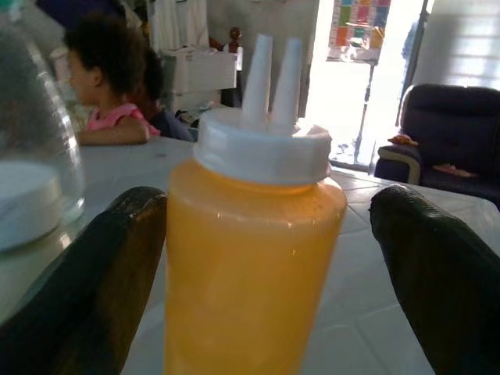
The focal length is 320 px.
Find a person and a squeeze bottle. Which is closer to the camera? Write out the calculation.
Person: at (102, 86), depth ≈ 86.5 cm
Squeeze bottle: at (250, 258), depth ≈ 7.5 cm
Depths: 7.5 < 86.5
Closer to the camera: squeeze bottle
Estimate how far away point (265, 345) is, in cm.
8.7
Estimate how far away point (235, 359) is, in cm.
8.9
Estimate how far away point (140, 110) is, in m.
0.95
